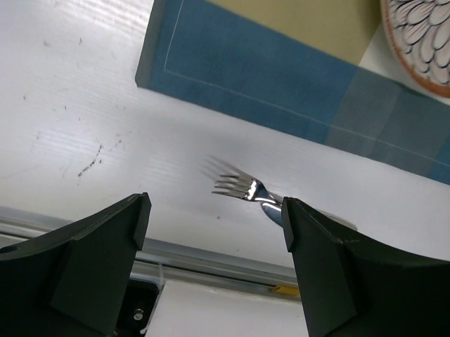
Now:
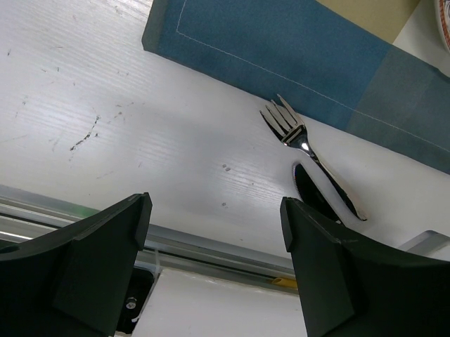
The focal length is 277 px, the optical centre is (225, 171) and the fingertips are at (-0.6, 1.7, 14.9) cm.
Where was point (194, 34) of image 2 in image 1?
[180, 70]
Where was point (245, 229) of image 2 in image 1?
[242, 240]
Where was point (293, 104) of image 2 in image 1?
[273, 124]
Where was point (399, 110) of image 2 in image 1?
[372, 123]
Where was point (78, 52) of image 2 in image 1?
[82, 92]
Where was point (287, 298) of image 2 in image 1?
[288, 305]
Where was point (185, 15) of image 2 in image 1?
[171, 55]
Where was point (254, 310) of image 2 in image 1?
[257, 318]
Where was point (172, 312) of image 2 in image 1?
[178, 322]
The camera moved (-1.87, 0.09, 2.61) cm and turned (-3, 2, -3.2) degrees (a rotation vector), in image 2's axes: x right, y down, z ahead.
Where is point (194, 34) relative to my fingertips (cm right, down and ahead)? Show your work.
Match in image 1: (180, 70)
Lens distortion: small
Corrected for the turn = (180, 70) rotated by (3, -2, 3.2) degrees = (175, 50)
Disparity in x = 175 - 194 = -19 px
Pixels from centre = 175 - 225 = -50 px
Depth = (focal length · move right - pixels from centre · move ahead) / disparity = (277 · (-1.87) - (-50) · 2.61) / (-19) = (-517.99 - (-130.5)) / (-19) = -387.49 / (-19) = 20.4 cm
Right of the camera = (x - centre x) · depth / focal length = (194 - 225) · 20.4 / 277 = -2.3 cm
Down from the camera = (y - centre y) · depth / focal length = (34 - 171) · 20.4 / 277 = -10.1 cm
Offset = (right, down, depth) - fingertips = (-2.3, -10.1, 20.4) - (-0.6, 1.7, 14.9) = (-1.7, -11.8, 5.5) cm
Between the fingers? no
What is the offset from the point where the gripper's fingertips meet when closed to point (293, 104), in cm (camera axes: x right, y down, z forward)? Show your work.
Match in image 1: (273, 124)
Lens distortion: small
Corrected for the turn = (273, 124) rotated by (3, -2, 3.2) degrees = (266, 112)
Disparity in x = 266 - 293 = -27 px
Pixels from centre = 266 - 225 = 41 px
Depth = (focal length · move right - pixels from centre · move ahead) / disparity = (277 · (-1.87) - 41 · 2.61) / (-27) = (-517.99 - 107.01) / (-27) = -625 / (-27) = 23.1 cm
Right of the camera = (x - centre x) · depth / focal length = (293 - 225) · 23.1 / 277 = 5.7 cm
Down from the camera = (y - centre y) · depth / focal length = (104 - 171) · 23.1 / 277 = -5.6 cm
Offset = (right, down, depth) - fingertips = (5.7, -5.6, 23.1) - (-0.6, 1.7, 14.9) = (6.3, -7.3, 8.2) cm
Between the fingers? no
